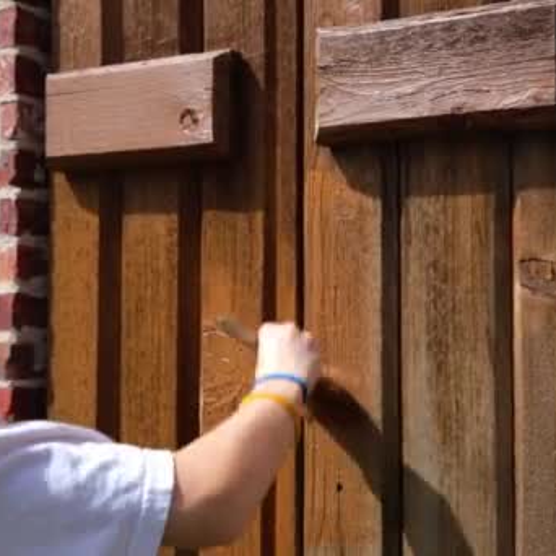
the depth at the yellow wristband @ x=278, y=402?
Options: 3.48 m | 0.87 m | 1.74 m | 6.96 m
1.74 m
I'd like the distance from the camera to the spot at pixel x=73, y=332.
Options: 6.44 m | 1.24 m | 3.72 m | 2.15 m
2.15 m
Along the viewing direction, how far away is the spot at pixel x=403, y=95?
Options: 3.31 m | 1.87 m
1.87 m
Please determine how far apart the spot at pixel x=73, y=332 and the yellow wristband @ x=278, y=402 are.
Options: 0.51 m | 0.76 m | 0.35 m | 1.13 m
0.51 m
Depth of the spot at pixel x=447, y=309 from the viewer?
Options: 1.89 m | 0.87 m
1.89 m
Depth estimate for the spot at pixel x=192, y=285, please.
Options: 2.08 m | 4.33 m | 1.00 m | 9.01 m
2.08 m
